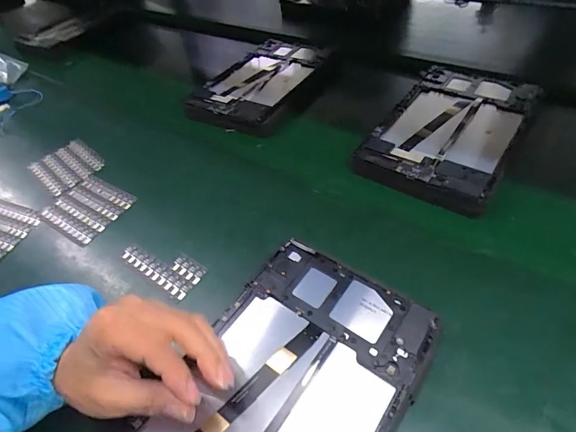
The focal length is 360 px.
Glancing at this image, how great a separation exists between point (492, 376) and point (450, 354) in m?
0.032

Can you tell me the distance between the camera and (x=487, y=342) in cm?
27.9

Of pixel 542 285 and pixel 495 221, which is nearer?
pixel 542 285

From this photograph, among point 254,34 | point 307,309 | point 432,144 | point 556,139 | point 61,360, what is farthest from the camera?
point 254,34

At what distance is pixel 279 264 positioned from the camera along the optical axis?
1.085ft

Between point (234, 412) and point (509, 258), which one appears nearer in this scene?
point (234, 412)

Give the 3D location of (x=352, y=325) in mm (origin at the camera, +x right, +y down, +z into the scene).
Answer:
(51, 86, 286)

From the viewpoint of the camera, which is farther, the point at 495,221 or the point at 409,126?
the point at 409,126

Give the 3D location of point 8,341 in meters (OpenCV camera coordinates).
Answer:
(-0.199, 0.089, 0.258)

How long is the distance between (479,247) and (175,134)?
43.9 centimetres

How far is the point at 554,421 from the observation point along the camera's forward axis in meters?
0.247

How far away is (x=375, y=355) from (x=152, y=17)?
1000 millimetres

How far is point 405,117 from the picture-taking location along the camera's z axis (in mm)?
465

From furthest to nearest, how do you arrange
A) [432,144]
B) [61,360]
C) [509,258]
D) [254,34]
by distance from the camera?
[254,34] → [432,144] → [509,258] → [61,360]

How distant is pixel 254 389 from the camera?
264 mm

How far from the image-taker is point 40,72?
0.744m

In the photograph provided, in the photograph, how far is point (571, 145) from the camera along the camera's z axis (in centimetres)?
47.3

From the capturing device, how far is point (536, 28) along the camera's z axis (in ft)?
2.549

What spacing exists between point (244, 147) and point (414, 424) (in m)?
0.374

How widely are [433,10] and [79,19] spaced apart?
1050mm

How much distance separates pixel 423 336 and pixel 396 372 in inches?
1.37

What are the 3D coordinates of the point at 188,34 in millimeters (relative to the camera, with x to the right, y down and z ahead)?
(-228, -413, 829)

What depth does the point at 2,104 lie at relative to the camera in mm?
657
